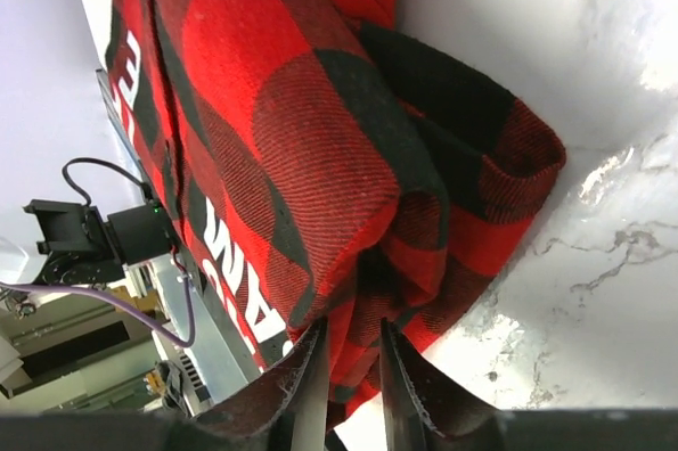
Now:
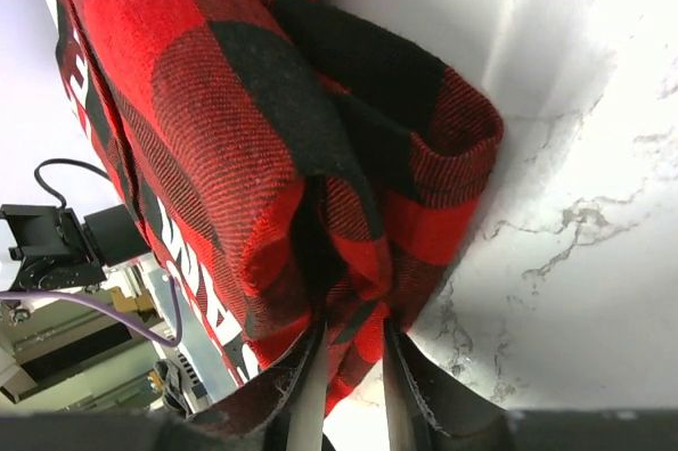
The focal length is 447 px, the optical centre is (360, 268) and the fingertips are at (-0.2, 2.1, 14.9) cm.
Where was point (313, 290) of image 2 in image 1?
[360, 295]
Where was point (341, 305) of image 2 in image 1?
[386, 310]
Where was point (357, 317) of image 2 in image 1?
[398, 321]
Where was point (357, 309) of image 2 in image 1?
[399, 314]
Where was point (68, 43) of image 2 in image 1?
[120, 47]
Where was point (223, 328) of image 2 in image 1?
[263, 326]
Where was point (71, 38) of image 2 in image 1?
[123, 42]
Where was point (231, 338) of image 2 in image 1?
[271, 336]
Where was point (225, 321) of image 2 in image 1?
[266, 319]
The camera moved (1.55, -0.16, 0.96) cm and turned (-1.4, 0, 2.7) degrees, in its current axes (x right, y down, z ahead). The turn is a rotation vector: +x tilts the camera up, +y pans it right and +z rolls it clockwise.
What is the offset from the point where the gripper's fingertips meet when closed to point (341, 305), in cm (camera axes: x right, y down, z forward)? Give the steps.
Match in image 1: (386, 310)
Lens distortion: small
Without the rotation = (386, 310) rotated by (1.4, 0, -2.7) degrees = (388, 298)
Shift in x = 388 - 341 = 47 px
Pixels from centre = 388 - 360 = 28 px
Depth = (focal length · move right - pixels from centre · move ahead) / shift = (447 · 1.55 - 28 · 0.96) / 47 = (692.85 - 26.88) / 47 = 665.97 / 47 = 14.2 cm
Right of the camera = (x - centre x) · depth / focal length = (341 - 360) · 14.2 / 447 = -0.6 cm
Down from the camera = (y - centre y) · depth / focal length = (305 - 268) · 14.2 / 447 = 1.2 cm
Offset = (right, down, depth) - fingertips = (-0.6, 1.2, 14.2) - (-0.2, 2.1, 14.9) = (-0.4, -0.9, -0.7) cm
Between the fingers? maybe
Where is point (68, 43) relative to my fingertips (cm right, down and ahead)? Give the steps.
Match in image 1: (120, 47)
Lens distortion: small
Without the rotation = (120, 47) rotated by (1.4, 0, -2.7) degrees = (107, 45)
Shift in x = 107 - 68 = 39 px
Pixels from centre = 107 - 360 = -253 px
Depth = (focal length · move right - pixels from centre · move ahead) / shift = (447 · 1.55 - (-253) · 0.96) / 39 = (692.85 - (-242.88)) / 39 = 935.73 / 39 = 24.0 cm
Right of the camera ≈ -15.9 cm
Down from the camera ≈ -12.3 cm
Offset = (right, down, depth) - fingertips = (-15.9, -12.3, 24.0) - (-0.2, 2.1, 14.9) = (-15.7, -14.4, 9.1) cm
Between the fingers? no
